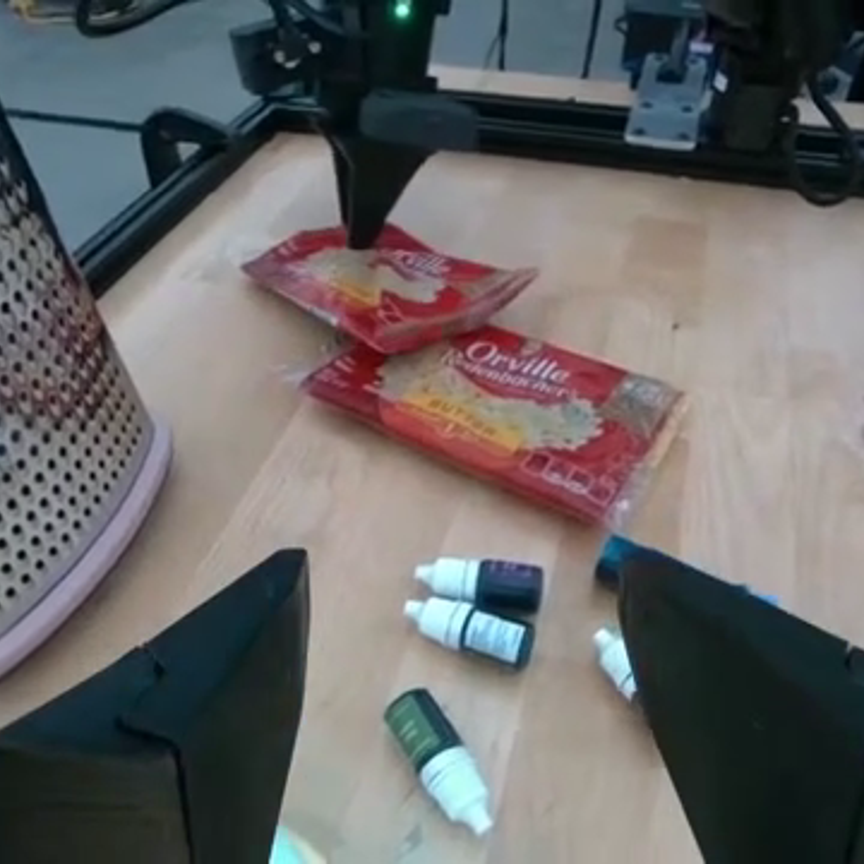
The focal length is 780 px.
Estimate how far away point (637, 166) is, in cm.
57.0
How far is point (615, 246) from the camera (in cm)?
49.8
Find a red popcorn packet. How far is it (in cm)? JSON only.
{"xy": [402, 296], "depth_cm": 42.4}
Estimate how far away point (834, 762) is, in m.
0.063
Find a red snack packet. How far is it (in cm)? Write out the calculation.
Location: (558, 423)
Edge pixels: (362, 346), (654, 463)
Apparent size = √((654 − 362)² + (463 − 346)²) = 315 px
Real size ≈ 15.9 cm
Depth = focal length × real size / apparent size = 780 × 15.9 / 315 = 39.4 cm
